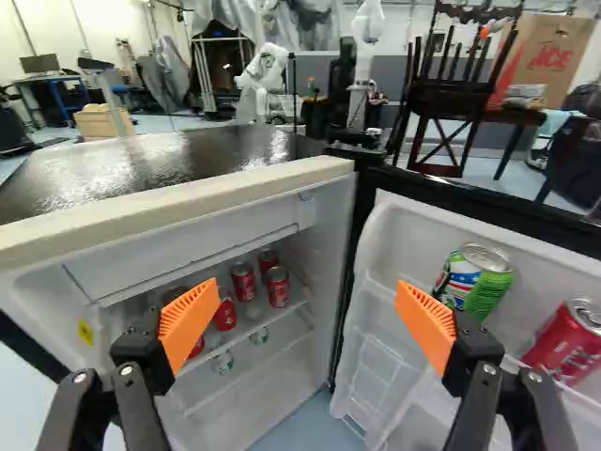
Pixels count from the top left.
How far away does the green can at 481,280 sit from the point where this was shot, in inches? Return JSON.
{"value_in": 9.5}

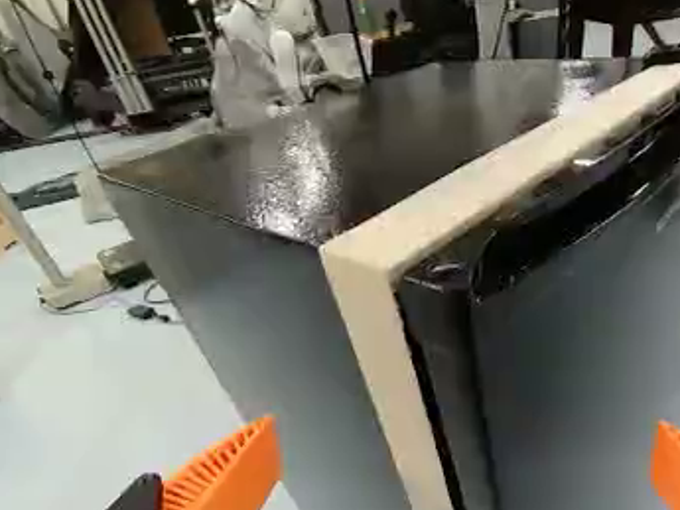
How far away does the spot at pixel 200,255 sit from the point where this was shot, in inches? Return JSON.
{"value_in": 15.0}

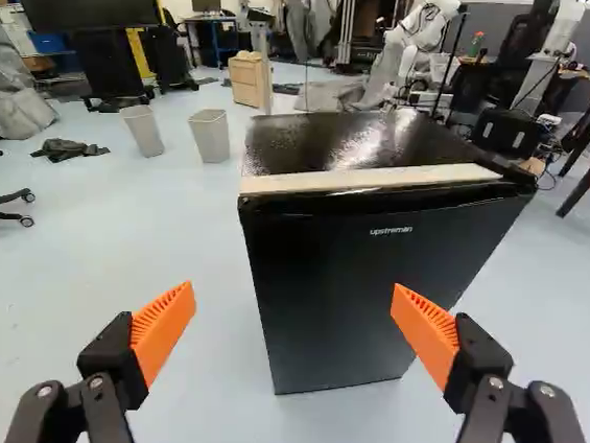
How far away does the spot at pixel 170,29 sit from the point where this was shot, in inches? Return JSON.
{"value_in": 157.0}

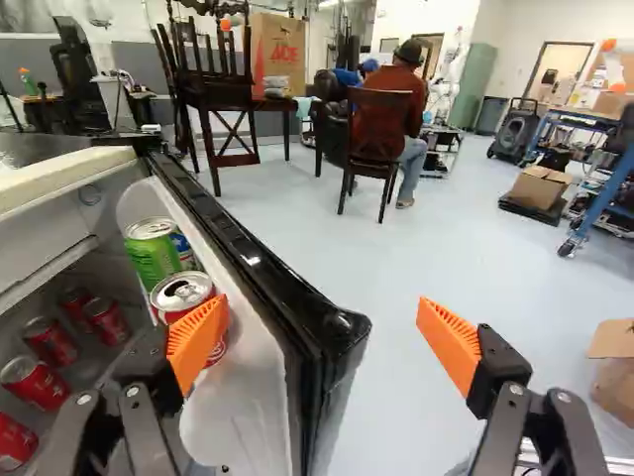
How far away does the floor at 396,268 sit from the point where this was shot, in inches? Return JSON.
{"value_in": 57.7}

